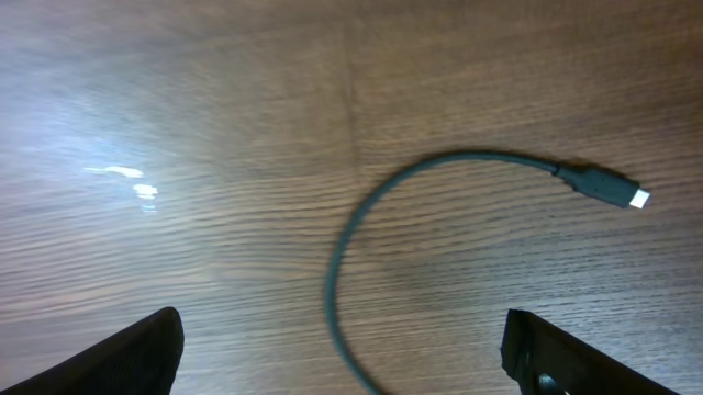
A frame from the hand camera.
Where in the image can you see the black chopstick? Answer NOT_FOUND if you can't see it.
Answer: NOT_FOUND
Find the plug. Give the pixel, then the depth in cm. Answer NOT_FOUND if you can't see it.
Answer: (615,192), 15.1 centimeters
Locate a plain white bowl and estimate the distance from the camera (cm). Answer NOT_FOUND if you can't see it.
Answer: NOT_FOUND
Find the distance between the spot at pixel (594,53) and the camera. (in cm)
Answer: 14.4 centimeters.
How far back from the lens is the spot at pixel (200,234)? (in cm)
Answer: 16.4 centimeters.
